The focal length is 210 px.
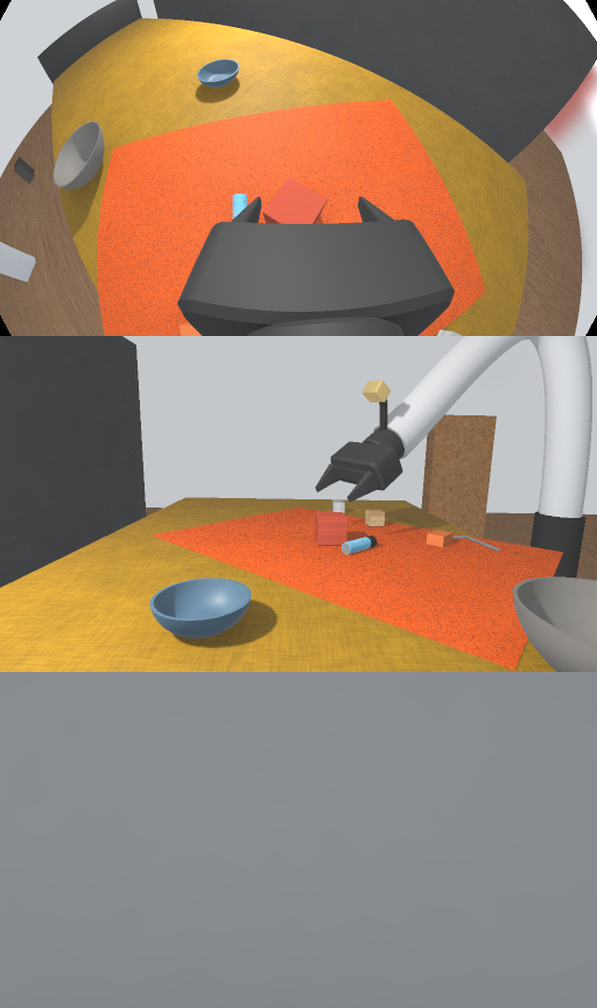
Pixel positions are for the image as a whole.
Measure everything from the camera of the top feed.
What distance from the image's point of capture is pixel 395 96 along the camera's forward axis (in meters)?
0.39

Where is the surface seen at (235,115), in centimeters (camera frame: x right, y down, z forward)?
(-10.4, -8.7, 32.5)

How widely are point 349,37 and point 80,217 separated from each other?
75.3cm

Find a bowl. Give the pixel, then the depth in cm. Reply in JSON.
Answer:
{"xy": [218, 73], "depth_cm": 38.2}

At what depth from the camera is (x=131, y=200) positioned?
23.2cm

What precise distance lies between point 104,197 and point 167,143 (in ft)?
0.48

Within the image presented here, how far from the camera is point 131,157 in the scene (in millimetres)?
268

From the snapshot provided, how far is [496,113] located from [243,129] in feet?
2.08

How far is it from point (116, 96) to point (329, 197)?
545 millimetres

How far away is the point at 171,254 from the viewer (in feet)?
0.67

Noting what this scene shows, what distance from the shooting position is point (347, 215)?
24.8 cm

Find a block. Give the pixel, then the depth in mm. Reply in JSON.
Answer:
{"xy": [294, 205], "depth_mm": 201}

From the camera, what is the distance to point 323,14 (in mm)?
486

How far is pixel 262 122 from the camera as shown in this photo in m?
0.32

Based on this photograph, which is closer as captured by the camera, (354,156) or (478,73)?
(354,156)

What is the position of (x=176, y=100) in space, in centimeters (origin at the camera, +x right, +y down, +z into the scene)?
(-23.8, -13.2, 34.2)

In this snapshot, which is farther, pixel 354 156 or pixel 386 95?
pixel 386 95

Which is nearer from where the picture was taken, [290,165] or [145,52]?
[290,165]

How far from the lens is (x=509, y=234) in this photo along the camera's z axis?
0.23 meters
